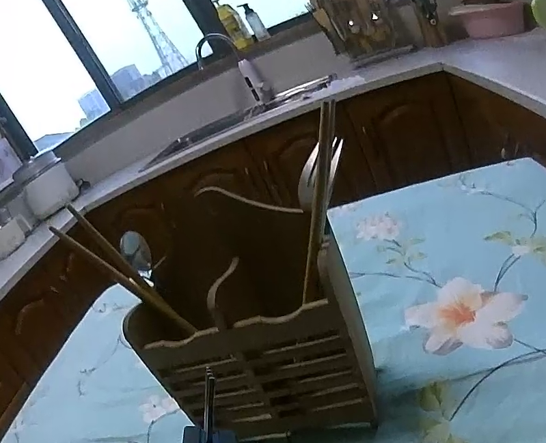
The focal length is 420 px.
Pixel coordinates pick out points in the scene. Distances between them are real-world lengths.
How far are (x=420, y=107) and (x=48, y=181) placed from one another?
5.419 ft

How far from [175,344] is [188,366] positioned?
0.019m

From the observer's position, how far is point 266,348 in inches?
10.22

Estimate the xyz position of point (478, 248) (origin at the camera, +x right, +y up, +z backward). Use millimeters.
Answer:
(221, -16, -416)

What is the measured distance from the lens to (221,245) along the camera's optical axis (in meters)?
0.302

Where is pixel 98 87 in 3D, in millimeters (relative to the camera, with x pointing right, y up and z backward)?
(-901, 780, -2097)

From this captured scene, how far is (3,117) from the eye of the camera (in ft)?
7.021

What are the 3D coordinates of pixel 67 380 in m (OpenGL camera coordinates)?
(-0.283, -0.212, -0.502)

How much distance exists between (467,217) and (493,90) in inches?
21.09

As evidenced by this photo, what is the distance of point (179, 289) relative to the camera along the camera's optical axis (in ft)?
1.023

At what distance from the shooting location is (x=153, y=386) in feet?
1.381

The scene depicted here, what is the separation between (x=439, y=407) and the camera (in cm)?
26.8

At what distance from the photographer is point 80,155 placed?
2.123 meters

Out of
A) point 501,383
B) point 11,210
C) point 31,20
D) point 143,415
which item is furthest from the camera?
point 31,20

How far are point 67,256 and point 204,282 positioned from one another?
1.316 metres

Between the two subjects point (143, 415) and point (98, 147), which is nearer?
point (143, 415)

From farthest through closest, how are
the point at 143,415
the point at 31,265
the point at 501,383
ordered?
1. the point at 31,265
2. the point at 143,415
3. the point at 501,383

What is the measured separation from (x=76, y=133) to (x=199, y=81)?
774 millimetres

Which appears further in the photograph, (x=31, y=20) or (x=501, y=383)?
(x=31, y=20)

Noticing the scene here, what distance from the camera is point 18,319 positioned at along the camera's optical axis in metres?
1.120

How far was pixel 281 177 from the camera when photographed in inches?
57.01

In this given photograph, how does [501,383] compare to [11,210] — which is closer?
[501,383]

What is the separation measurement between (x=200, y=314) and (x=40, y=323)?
3.778 ft
